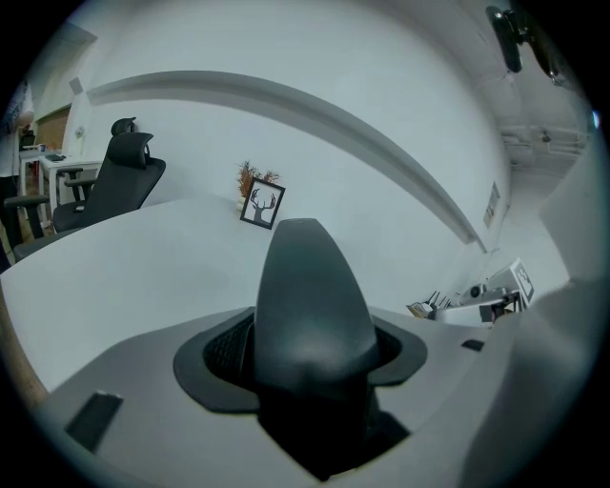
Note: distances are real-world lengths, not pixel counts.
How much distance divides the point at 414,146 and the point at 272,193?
2.888 ft

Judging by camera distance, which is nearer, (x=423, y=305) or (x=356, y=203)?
(x=356, y=203)

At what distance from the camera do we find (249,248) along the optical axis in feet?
1.39

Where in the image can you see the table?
(133, 256)

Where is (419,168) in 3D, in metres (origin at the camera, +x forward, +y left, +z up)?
(0.718, -0.746, 0.483)

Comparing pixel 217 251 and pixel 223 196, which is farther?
pixel 223 196

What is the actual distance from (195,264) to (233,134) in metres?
0.78

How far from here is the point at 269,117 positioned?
638 millimetres

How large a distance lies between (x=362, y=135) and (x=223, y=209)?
0.89 metres

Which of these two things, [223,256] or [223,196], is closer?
[223,256]

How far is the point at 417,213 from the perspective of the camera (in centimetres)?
96.0

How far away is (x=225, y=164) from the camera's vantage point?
27.72 inches

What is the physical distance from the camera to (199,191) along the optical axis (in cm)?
73.5

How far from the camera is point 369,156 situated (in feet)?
2.55

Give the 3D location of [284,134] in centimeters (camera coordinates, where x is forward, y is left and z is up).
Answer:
(68.7, 11.0, 60.3)

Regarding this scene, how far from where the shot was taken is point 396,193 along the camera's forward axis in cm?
88.4

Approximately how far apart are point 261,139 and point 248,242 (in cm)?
62.0

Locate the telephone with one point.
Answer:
[309,304]

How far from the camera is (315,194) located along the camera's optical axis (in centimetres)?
84.1
